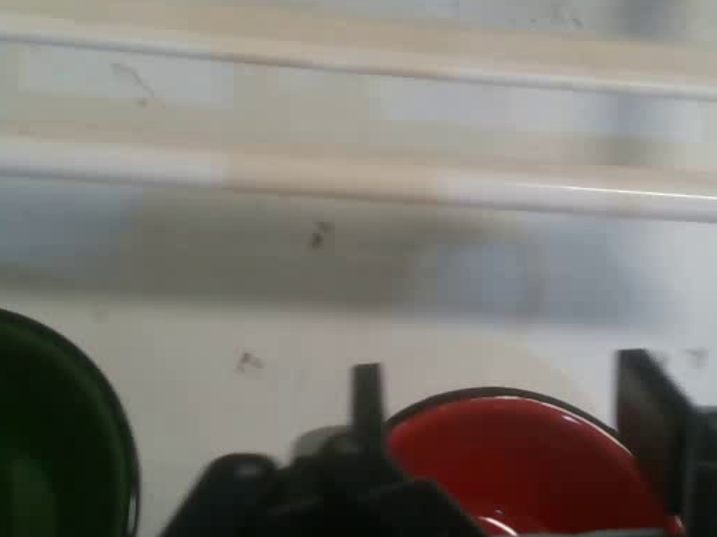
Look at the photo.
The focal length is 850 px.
The green bowl near <65, 454> is at a depth of 35 centimeters.
Comparing how far pixel <614, 188> and the red bowl near <516, 459> are from the camera, the nearer is pixel <614, 188>.
The picture puts pixel <368, 55> at a depth of 29 centimeters.
The distance between the camera and pixel <604, 129> comes out to 47 centimeters.
The distance between the lens and pixel <522, 366> is 41 centimeters.
The camera is separated from pixel <577, 375> by 41 centimeters.
In this image, the depth of pixel <446, 150> is roughly 45 centimeters.
